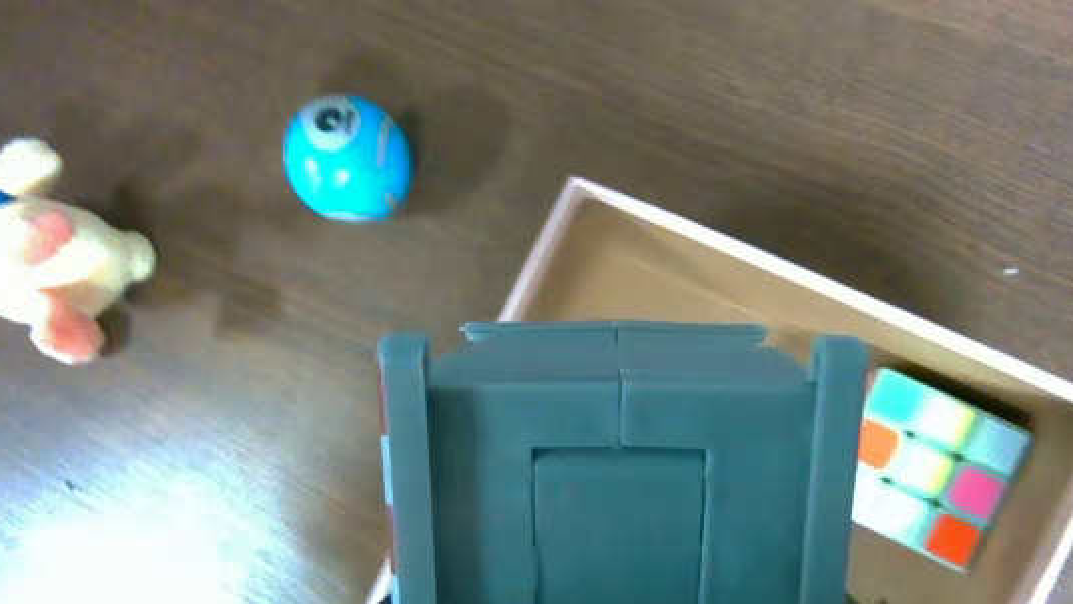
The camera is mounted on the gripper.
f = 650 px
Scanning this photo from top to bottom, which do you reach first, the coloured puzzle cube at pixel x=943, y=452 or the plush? the plush
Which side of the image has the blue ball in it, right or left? left
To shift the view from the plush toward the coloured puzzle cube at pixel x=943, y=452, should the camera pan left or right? right
